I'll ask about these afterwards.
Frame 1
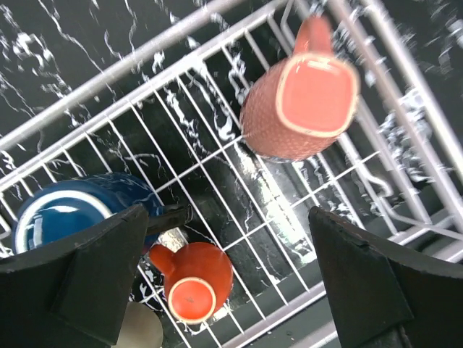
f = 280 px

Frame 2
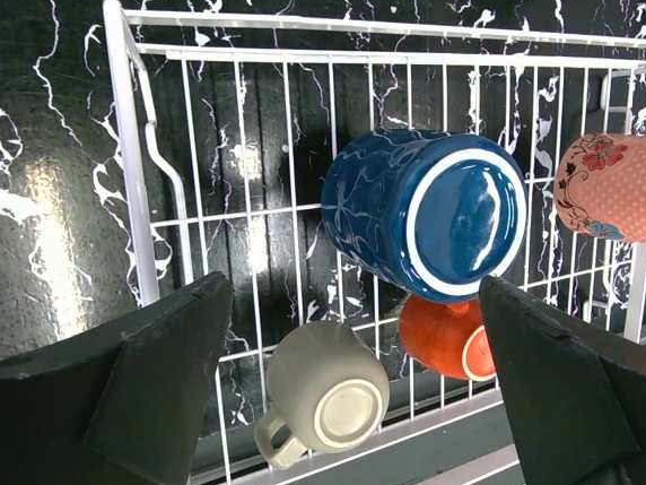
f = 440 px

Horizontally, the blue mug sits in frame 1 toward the left.
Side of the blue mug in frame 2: right.
